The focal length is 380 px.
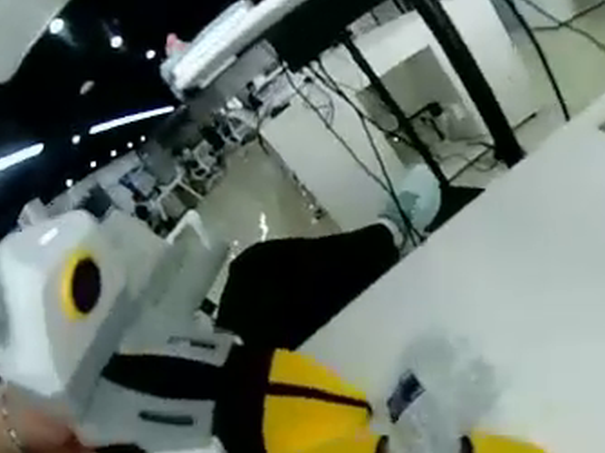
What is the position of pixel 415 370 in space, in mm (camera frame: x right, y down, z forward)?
(49, 65, 157)

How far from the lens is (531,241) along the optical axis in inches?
6.34

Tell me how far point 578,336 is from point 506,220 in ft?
0.298

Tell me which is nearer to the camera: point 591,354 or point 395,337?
point 591,354

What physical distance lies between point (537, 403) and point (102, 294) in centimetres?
17.9

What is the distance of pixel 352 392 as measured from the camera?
15.8 cm

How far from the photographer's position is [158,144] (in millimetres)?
5778

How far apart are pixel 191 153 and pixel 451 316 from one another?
20.073 feet

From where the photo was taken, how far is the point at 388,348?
18.0 cm

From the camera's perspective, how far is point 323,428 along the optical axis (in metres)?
0.141

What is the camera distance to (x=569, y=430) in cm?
8.7

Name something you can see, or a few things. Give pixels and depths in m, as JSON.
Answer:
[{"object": "packet", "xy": [435, 385], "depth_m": 0.142}]

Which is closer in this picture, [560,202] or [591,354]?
[591,354]

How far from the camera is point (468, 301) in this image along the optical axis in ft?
0.538

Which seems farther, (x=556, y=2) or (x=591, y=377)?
(x=556, y=2)

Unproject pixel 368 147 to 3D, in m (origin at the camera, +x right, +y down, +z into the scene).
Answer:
(0.276, -0.345, 1.615)

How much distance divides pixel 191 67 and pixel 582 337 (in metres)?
0.251

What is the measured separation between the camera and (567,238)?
0.145m
